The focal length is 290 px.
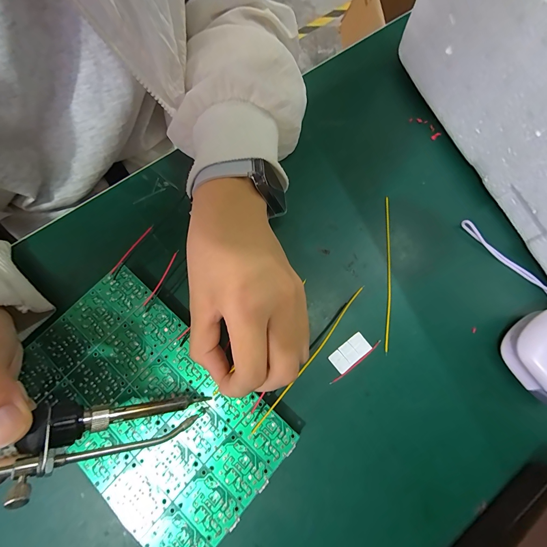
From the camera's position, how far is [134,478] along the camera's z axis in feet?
0.578

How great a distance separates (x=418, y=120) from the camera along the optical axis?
271mm

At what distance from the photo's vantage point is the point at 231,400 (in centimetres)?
18.9

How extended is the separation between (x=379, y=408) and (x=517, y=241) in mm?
178

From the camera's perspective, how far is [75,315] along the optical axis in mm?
203

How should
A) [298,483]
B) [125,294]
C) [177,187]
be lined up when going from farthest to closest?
[177,187] > [125,294] > [298,483]

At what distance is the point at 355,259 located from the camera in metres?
0.233

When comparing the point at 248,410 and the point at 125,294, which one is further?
the point at 125,294

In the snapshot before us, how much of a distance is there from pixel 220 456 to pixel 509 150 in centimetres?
29.2

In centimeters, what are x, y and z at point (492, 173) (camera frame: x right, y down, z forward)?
(17.5, -8.0, 23.0)

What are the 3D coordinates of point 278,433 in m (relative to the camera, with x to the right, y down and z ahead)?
(0.003, 0.103, 0.184)

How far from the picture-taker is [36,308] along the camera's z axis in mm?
197

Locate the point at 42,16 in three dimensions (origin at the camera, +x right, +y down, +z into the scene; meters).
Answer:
(-0.145, -0.161, 0.181)

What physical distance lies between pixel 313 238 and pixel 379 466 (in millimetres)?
168

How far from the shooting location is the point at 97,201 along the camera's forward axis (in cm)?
24.9

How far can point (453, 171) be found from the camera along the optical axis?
10.12 inches

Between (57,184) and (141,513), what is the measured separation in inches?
10.69

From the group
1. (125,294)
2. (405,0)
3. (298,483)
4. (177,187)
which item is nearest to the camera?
(298,483)

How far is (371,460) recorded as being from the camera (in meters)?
0.191

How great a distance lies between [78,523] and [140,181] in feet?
0.812

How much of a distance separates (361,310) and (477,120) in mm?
175

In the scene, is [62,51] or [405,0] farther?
[405,0]

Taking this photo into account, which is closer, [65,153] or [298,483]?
[298,483]
